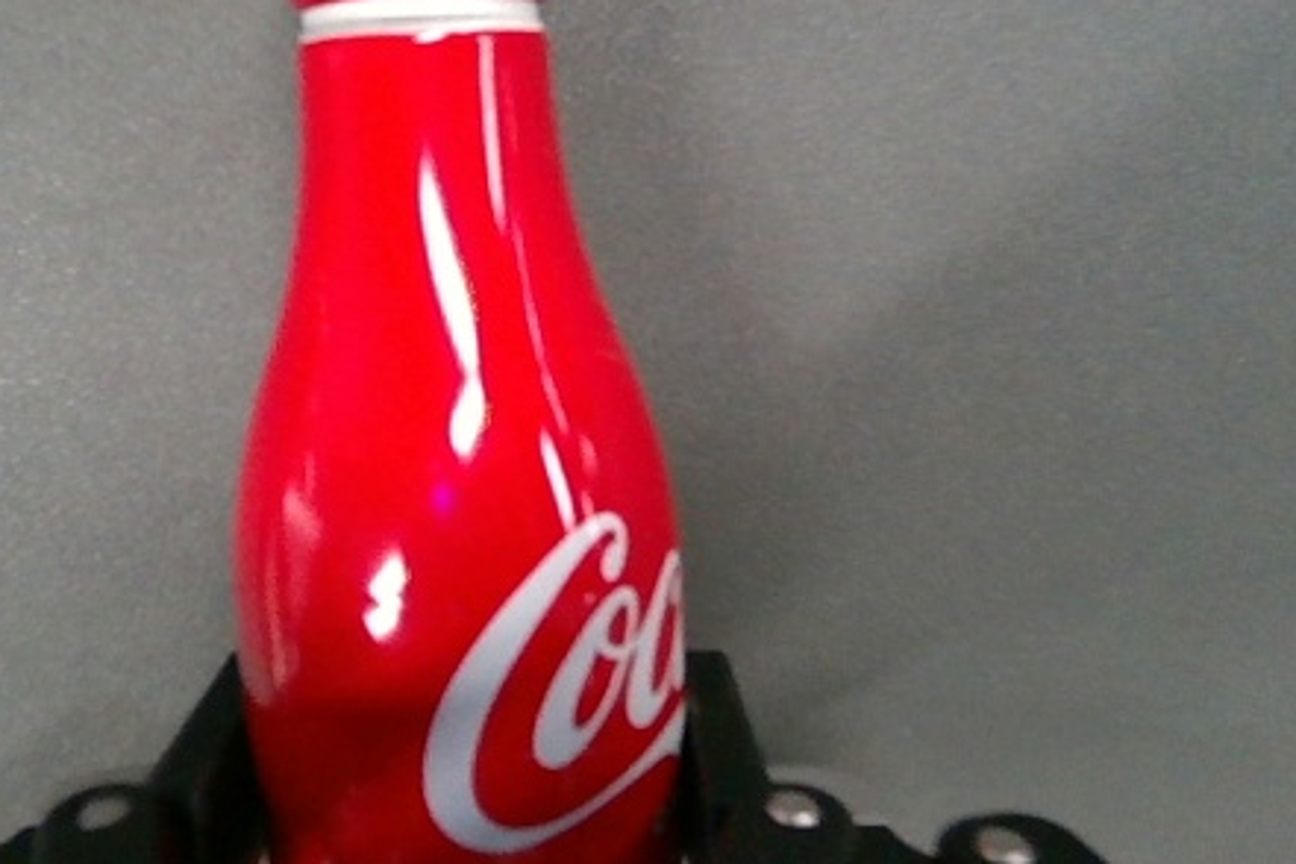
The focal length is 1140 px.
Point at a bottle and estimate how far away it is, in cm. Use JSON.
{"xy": [459, 650], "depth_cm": 10.8}
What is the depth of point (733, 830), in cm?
10.4
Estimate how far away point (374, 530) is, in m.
0.109
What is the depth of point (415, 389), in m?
0.110
